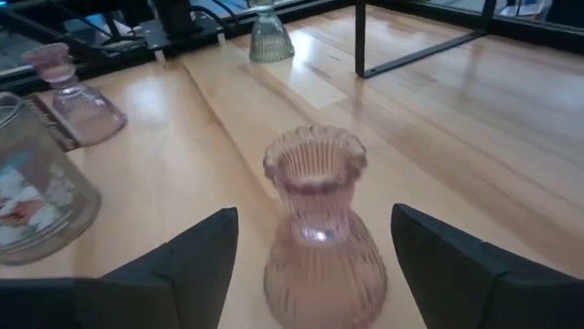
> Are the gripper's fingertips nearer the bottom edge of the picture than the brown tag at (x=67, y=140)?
Yes.
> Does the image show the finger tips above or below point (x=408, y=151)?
Below.
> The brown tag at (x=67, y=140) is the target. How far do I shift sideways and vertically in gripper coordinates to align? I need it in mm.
Left 256 mm, down 31 mm.
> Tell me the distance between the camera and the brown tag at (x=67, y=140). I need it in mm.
323 mm.
